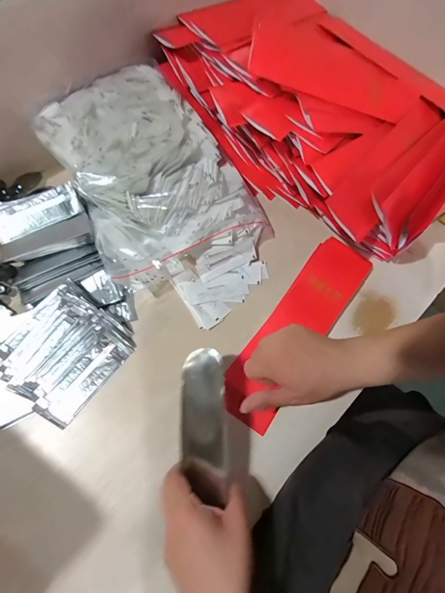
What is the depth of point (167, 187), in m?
0.41
